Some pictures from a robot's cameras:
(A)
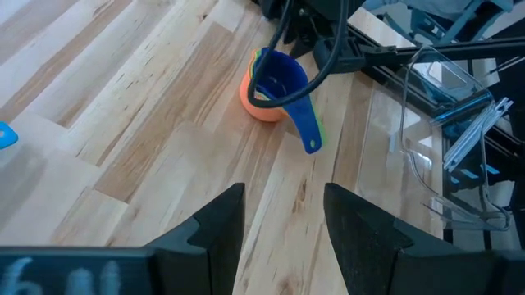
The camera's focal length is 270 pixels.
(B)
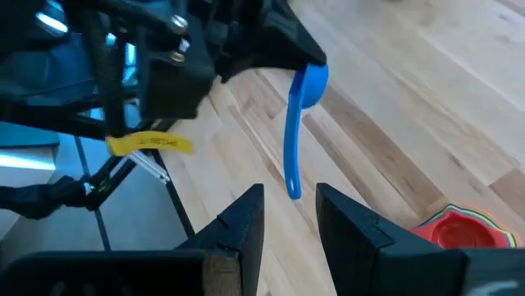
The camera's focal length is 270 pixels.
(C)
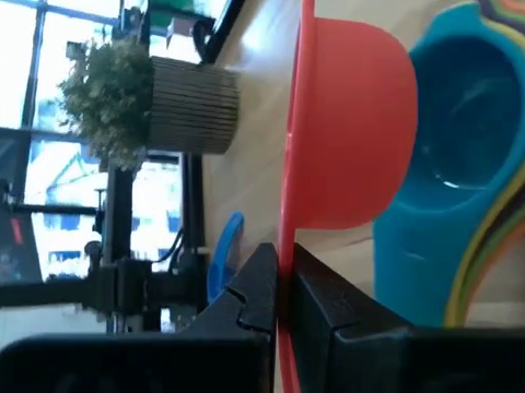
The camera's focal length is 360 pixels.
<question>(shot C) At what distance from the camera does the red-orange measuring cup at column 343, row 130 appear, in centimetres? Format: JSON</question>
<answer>{"answer_cm": 9.2}</answer>
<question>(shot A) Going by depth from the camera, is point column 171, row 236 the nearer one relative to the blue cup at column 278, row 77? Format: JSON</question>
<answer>{"answer": true}</answer>
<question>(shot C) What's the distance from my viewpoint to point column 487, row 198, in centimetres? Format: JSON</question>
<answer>{"answer_cm": 11.4}</answer>
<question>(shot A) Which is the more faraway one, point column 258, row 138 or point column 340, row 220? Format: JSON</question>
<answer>{"answer": "point column 258, row 138"}</answer>
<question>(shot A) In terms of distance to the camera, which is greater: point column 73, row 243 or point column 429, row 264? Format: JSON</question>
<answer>{"answer": "point column 73, row 243"}</answer>
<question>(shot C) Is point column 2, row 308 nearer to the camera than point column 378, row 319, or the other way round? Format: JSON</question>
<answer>{"answer": "point column 378, row 319"}</answer>
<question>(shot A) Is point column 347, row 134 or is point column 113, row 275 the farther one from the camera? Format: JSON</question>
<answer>{"answer": "point column 347, row 134"}</answer>
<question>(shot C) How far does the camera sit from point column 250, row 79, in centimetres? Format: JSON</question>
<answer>{"answer_cm": 46.0}</answer>
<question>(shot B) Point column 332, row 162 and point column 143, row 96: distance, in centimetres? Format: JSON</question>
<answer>{"answer_cm": 34.9}</answer>
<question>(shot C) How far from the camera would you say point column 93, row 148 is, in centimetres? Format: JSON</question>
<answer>{"answer_cm": 45.7}</answer>
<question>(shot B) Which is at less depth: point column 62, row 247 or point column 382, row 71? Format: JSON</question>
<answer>{"answer": "point column 382, row 71"}</answer>
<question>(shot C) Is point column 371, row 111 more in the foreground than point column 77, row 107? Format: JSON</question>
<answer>{"answer": true}</answer>
